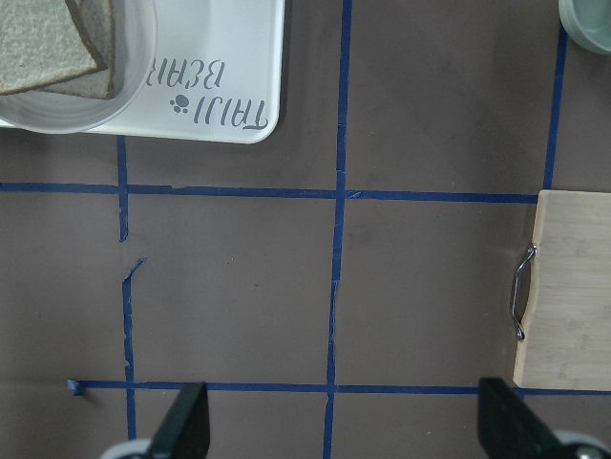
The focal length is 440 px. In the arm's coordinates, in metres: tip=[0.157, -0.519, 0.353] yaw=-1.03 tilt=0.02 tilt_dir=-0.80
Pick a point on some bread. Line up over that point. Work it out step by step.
Bread: at (48, 48)
Spot straight below the gripper: (313, 247)
Gap right in the image ≈ -0.227 m
Gap up in the image ≈ 0.195 m
Image right, in the arm's axes = (cos(yaw), sin(yaw)) = (cos(-1.03), sin(-1.03)) = (0.515, -0.857)
Image up, in the arm's axes = (-sin(yaw), cos(yaw)) = (0.857, 0.515)
Move = gap right × image right + gap up × image up = -0.227 × (0.515, -0.857) + 0.195 × (0.857, 0.515) = (0.050, 0.295) m
Target = tip + move = (0.157, -0.519) + (0.050, 0.295) = (0.207, -0.224) m
Length of the move = √(0.050² + 0.295²) = 0.299 m
Lined up before moving (within 0.02 m)? 0.299 ≥ 0.02, so no
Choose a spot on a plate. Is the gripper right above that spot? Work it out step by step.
Plate: at (32, 110)
Spot straight below the gripper: (313, 247)
Gap right in the image ≈ -0.273 m
Gap up in the image ≈ 0.151 m
Image right, in the arm's axes = (cos(yaw), sin(yaw)) = (cos(-1.03), sin(-1.03)) = (0.515, -0.857)
Image up, in the arm's axes = (-sin(yaw), cos(yaw)) = (0.857, 0.515)
Move = gap right × image right + gap up × image up = -0.273 × (0.515, -0.857) + 0.151 × (0.857, 0.515) = (-0.011, 0.312) m
Target = tip + move = (0.157, -0.519) + (-0.011, 0.312) = (0.146, -0.207) m
Length of the move = √((-0.011)² + 0.312²) = 0.312 m
Lined up (within 0.02 m)? 0.312 ≥ 0.02, so no
